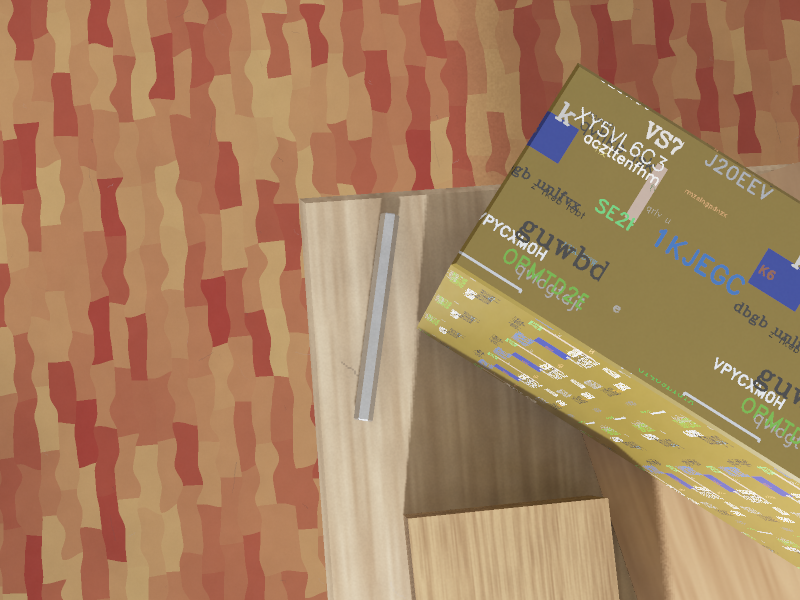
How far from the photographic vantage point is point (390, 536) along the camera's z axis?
62.4 centimetres

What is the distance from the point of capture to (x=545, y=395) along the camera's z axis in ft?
1.910

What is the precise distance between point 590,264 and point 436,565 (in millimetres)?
180

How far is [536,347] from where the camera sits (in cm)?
47.7

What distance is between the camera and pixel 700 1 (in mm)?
1457

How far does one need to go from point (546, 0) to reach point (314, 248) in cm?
86.1

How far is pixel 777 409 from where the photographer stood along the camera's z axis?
424 mm

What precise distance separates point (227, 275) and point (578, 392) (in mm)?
929

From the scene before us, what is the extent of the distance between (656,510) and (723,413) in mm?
208

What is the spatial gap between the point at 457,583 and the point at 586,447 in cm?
7.6

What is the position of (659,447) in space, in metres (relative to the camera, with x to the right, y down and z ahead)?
(0.072, 0.041, 0.528)

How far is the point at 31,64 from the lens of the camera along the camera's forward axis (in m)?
1.438

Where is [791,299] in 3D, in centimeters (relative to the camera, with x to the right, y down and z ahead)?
(8.8, 0.0, 42.6)

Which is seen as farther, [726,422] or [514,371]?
[514,371]

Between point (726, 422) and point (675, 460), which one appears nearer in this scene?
point (726, 422)

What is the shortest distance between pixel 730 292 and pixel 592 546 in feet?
0.570

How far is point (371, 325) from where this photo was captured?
2.047 ft

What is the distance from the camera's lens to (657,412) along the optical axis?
1.495ft

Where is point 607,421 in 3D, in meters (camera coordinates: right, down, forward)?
(0.060, 0.035, 0.545)

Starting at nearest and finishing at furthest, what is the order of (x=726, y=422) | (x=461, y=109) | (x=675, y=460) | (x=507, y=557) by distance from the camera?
(x=726, y=422) < (x=675, y=460) < (x=507, y=557) < (x=461, y=109)

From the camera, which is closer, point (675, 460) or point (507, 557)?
point (675, 460)

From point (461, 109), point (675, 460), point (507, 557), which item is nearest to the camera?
point (675, 460)

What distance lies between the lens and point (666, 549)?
2.052 feet
